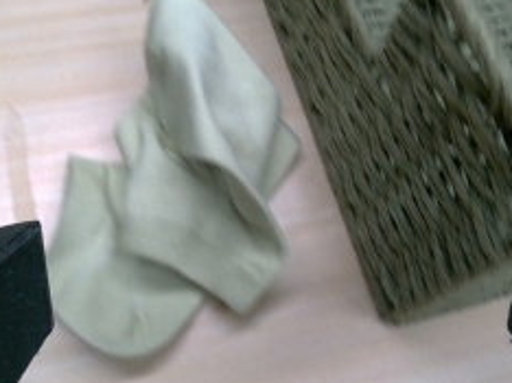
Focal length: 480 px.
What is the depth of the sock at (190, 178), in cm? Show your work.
Real span ≈ 15.1 cm
Endpoints: (111, 353), (247, 54)
Apparent span = √((247 − 111)² + (353 − 54)²) = 328 px
Distance = focal length × real span / apparent span = 480 × 15.1 / 328 = 22.1 cm
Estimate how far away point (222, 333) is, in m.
0.21
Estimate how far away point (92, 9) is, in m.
0.27
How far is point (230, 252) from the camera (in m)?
0.22
